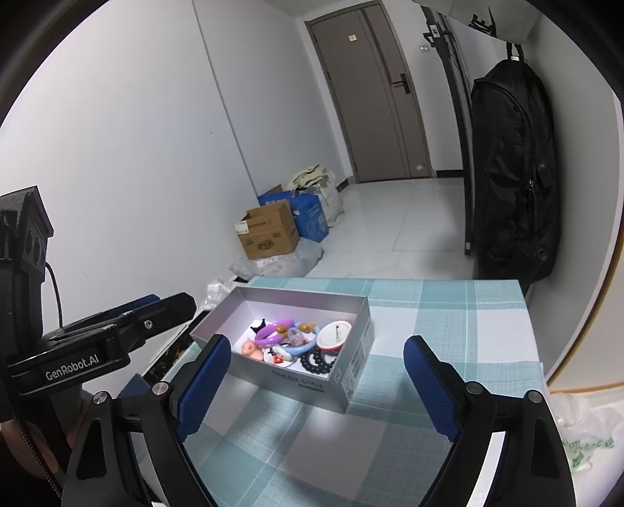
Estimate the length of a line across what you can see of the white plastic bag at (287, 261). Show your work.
Real size ~ 45.0 cm
Opposite edges: (240, 277), (322, 250)
Apparent size = sqrt((322 - 240)**2 + (277 - 250)**2) = 86 px
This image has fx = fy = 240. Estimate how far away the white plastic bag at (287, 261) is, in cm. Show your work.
Distance = focal length * real size / apparent size = 240 * 45.0 / 86 = 125.6 cm
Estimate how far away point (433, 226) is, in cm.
128.4
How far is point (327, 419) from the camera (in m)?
0.186
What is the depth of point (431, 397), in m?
0.074
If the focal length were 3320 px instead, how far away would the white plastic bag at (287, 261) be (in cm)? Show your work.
Distance = focal length * real size / apparent size = 3320 * 45.0 / 86 = 1737.2 cm
